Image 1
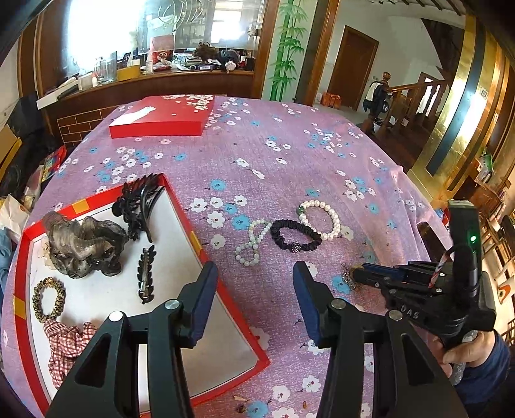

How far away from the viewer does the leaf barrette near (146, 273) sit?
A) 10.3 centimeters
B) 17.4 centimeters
B
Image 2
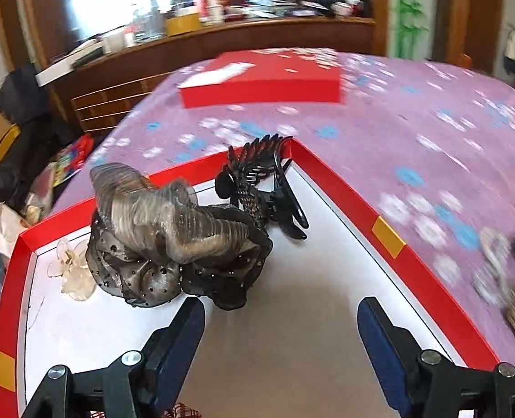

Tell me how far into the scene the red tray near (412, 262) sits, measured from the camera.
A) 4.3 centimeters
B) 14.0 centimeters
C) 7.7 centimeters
B
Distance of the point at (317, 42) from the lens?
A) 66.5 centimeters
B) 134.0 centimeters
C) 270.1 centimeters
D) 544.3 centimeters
A
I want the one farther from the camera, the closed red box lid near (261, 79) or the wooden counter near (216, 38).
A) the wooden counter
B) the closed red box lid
A
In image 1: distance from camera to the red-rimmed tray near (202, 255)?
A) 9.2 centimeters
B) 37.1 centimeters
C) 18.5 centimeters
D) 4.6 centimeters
C
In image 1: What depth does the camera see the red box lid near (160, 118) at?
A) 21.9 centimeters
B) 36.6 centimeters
B
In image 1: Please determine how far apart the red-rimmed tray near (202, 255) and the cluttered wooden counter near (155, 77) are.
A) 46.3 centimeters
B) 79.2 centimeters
B
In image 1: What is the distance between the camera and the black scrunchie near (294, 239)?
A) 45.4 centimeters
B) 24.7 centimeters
B
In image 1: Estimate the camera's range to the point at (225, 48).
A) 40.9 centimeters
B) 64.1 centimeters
B
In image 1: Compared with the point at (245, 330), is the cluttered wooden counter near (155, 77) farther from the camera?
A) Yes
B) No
A
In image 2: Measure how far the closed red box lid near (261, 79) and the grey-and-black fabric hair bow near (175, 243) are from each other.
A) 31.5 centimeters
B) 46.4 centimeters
A
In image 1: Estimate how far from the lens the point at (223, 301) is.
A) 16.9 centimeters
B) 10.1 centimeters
A
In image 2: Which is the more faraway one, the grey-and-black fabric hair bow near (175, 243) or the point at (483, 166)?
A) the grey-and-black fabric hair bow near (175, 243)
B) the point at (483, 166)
B
